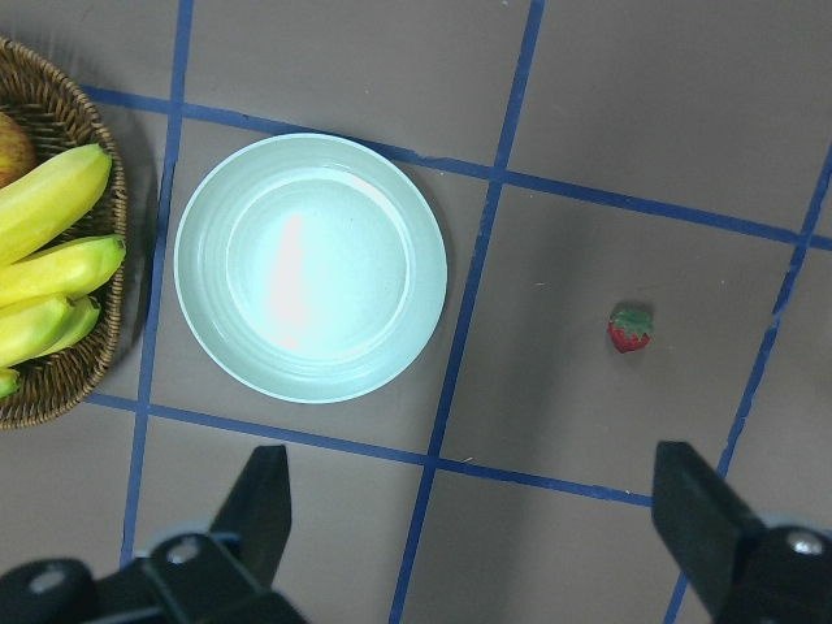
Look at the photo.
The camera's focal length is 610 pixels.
1. The apple is the target. How far do I shift sideways and vertically to align?
Left 0.28 meters, then up 0.08 meters.
2. For the tool to point directly at the wicker basket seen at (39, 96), does it move up or down in the camera picture?
Up.
3. How far does the hand have to reach forward to get level with the plate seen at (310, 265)?
0.30 meters.
